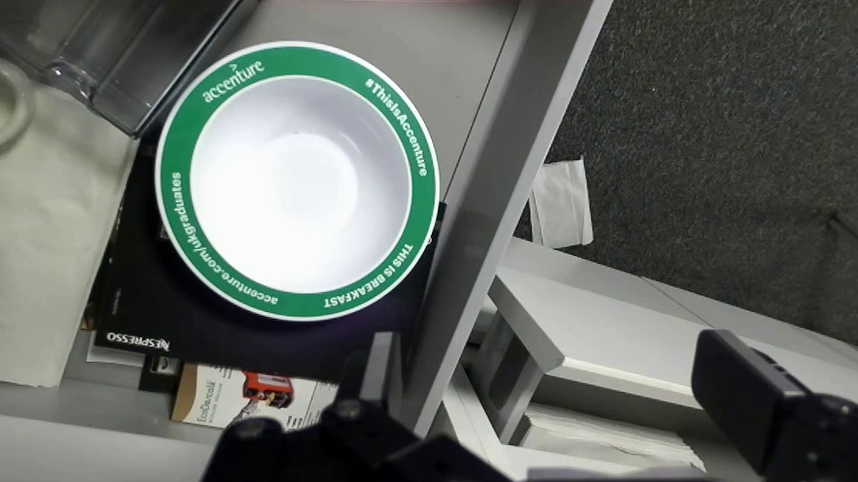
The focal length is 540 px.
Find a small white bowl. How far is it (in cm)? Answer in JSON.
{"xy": [299, 164], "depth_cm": 33.7}
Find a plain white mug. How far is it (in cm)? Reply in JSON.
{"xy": [1, 69], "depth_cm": 28.3}
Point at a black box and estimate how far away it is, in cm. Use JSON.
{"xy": [166, 317], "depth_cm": 35.7}
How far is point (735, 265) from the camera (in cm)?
140.2
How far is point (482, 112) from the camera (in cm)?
38.1
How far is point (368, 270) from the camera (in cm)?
34.7
